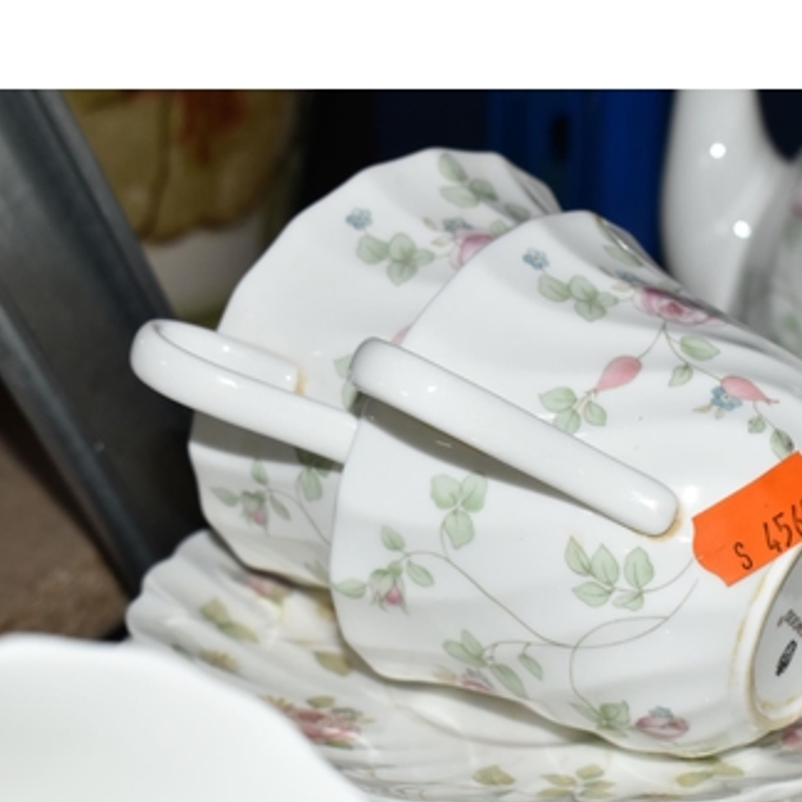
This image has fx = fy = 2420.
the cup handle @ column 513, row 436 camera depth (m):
0.380
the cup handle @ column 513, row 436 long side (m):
0.056
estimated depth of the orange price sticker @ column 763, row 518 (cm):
39.2
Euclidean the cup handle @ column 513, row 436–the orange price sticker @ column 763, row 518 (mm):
44
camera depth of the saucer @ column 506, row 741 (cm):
43.9
